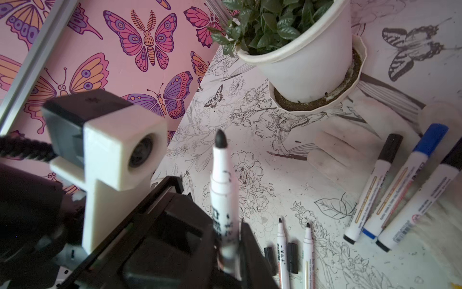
**Align with the black cap at (390, 147): left or right?**
Right

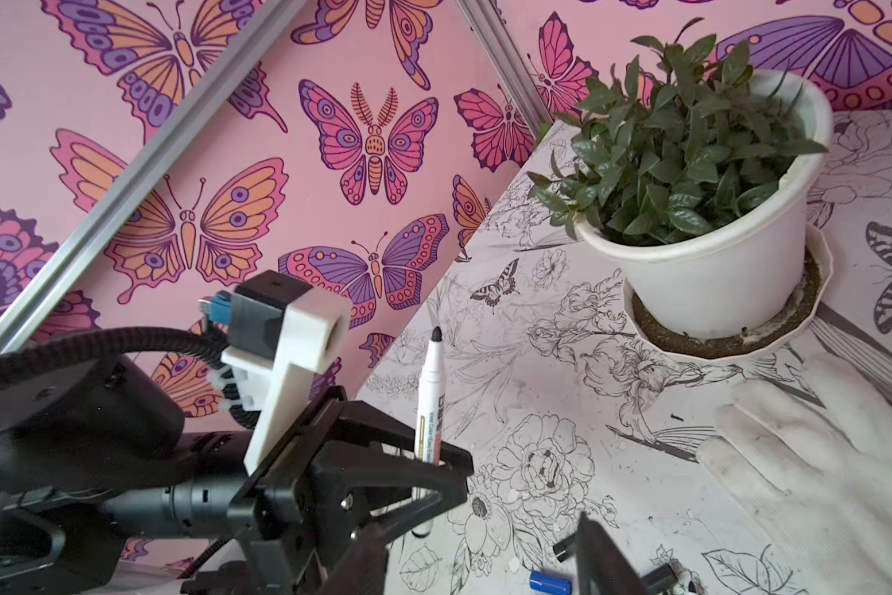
**Align with the glove at (834, 483): left or right?**
Right

